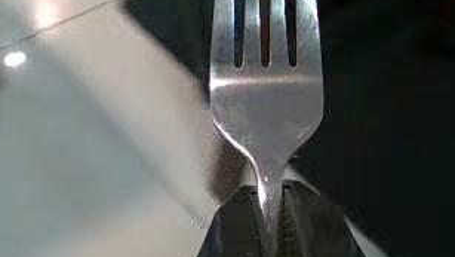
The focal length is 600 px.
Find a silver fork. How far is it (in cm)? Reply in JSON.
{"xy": [266, 104], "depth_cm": 11.9}
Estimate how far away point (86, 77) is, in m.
1.067
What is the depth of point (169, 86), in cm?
108.2
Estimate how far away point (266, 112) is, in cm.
11.9
